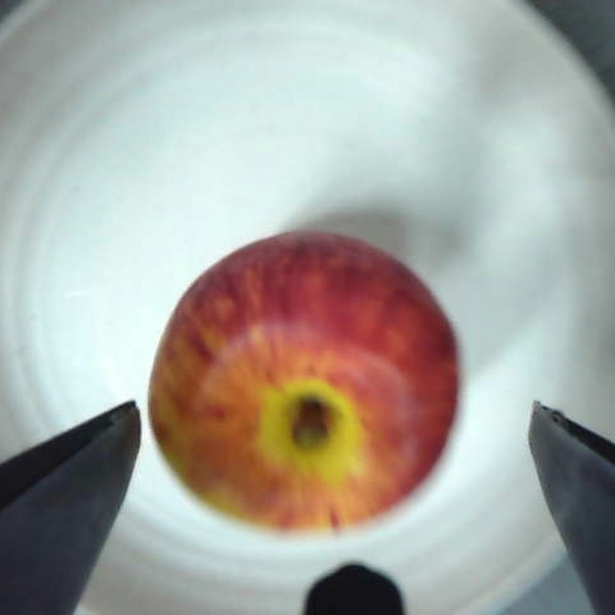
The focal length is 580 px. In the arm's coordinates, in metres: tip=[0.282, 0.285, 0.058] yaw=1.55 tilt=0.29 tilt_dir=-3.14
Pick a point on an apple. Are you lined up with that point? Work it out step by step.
Apple: at (306, 379)
Going straight down, the gripper lands at: (346, 417)
Gap right in the picture ≈ -0.008 m
Gap up in the picture ≈ 0.013 m
Picture right, in the arm's axes = (cos(yaw), sin(yaw)) = (cos(1.55), sin(1.55)) = (0.021, 1.000)
Picture up, in the arm's axes = (-sin(yaw), cos(yaw)) = (-1.000, 0.021)
Move = gap right × picture right + gap up × picture up = -0.008 × (0.021, 1.000) + 0.013 × (-1.000, 0.021) = (-0.013, -0.008) m
Goal = tip + move = (0.282, 0.285) + (-0.013, -0.008) = (0.269, 0.277) m
Length of the move = √((-0.013)² + (-0.008)²) = 0.015 m
Lined up (within 0.02 m)? 0.015 < 0.02, so yes
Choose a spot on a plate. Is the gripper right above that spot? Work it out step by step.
Plate: at (311, 115)
Going straight down, the gripper lands at: (346, 417)
Gap right in the picture ≈ -0.012 m
Gap up in the picture ≈ 0.078 m
Picture right, in the arm's axes = (cos(yaw), sin(yaw)) = (cos(1.55), sin(1.55)) = (0.021, 1.000)
Picture up, in the arm's axes = (-sin(yaw), cos(yaw)) = (-1.000, 0.021)
Move = gap right × picture right + gap up × picture up = -0.012 × (0.021, 1.000) + 0.078 × (-1.000, 0.021) = (-0.078, -0.010) m
Goal = tip + move = (0.282, 0.285) + (-0.078, -0.010) = (0.204, 0.275) m
Length of the move = √((-0.078)² + (-0.010)²) = 0.079 m
Lined up (within 0.02 m)? 0.079 ≥ 0.02, so no
